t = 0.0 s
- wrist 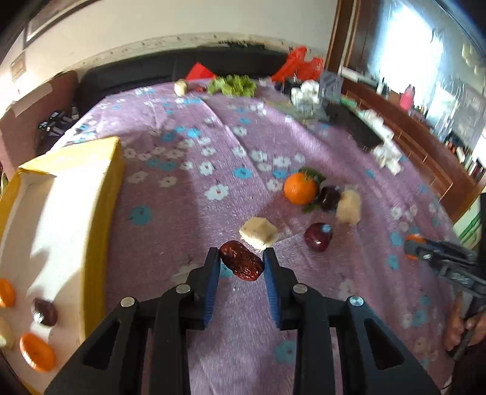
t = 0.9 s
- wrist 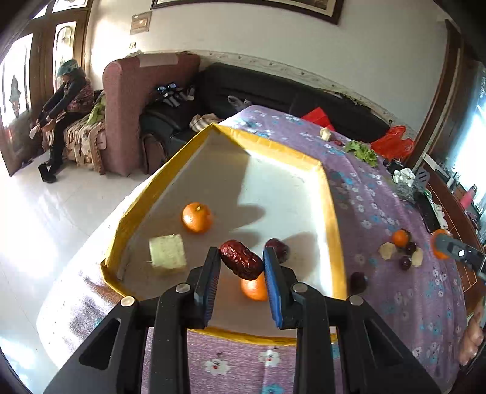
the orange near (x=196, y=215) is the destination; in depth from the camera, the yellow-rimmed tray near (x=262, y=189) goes closer
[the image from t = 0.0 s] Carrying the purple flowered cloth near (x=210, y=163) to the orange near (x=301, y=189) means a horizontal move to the right in the frame.
